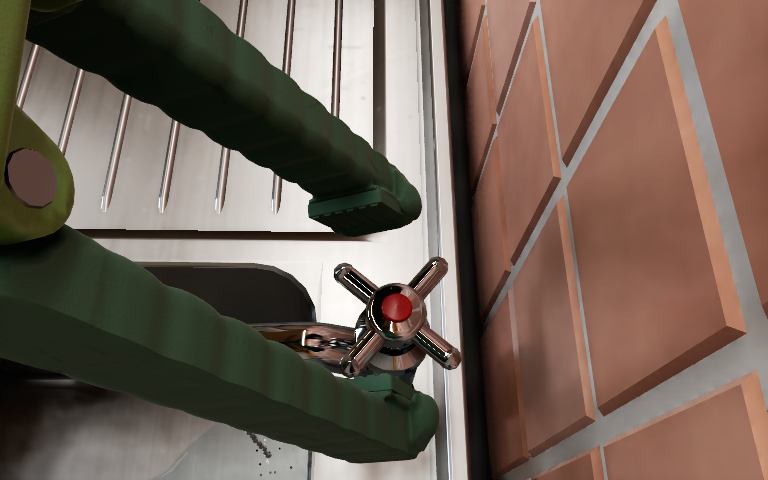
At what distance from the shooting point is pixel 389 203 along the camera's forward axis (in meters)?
0.266

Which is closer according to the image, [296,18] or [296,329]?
[296,329]

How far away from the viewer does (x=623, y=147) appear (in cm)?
20.5

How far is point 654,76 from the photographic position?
18.4cm

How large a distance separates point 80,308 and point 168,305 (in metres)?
0.024

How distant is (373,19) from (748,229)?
531 millimetres

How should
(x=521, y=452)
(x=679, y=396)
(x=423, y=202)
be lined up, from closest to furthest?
1. (x=679, y=396)
2. (x=521, y=452)
3. (x=423, y=202)

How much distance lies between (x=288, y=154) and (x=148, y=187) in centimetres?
35.1

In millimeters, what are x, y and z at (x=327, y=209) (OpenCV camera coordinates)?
(-23, -12, 265)

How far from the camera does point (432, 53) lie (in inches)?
20.42

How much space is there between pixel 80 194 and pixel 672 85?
1.562ft

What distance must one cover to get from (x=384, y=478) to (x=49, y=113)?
40.9cm

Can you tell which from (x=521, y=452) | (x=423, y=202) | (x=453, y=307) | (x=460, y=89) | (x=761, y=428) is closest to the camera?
(x=761, y=428)

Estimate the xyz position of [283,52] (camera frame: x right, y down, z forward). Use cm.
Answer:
(-9.2, -17.1, 59.9)

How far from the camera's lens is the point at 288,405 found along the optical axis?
0.548 ft

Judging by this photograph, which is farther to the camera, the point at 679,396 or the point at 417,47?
the point at 417,47

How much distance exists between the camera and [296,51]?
0.600 meters

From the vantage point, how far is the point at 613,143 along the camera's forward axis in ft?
0.700

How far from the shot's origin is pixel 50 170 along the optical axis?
0.340 ft

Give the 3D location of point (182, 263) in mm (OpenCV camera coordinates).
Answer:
(-153, 18, 499)

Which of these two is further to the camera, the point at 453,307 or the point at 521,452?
the point at 453,307

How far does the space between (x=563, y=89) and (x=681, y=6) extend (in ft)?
0.323

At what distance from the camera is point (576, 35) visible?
252 millimetres
